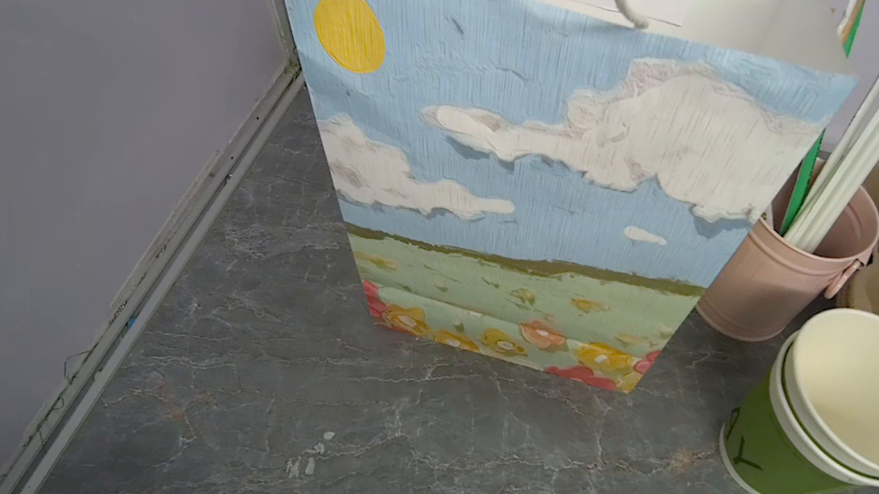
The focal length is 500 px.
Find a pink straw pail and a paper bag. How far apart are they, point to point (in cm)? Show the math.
Pink straw pail: at (781, 267), depth ≈ 34.5 cm
Paper bag: at (529, 184), depth ≈ 23.3 cm
Offset in the image plane ≈ 18.3 cm
Depth offset = 34.5 - 23.3 = 11.2 cm
Total distance = sqrt(offset in the image plane^2 + depth offset^2) = sqrt(18.3^2 + 11.2^2) = 21.5 cm
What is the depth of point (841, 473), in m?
0.264
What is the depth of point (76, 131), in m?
0.374
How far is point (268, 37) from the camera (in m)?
0.567
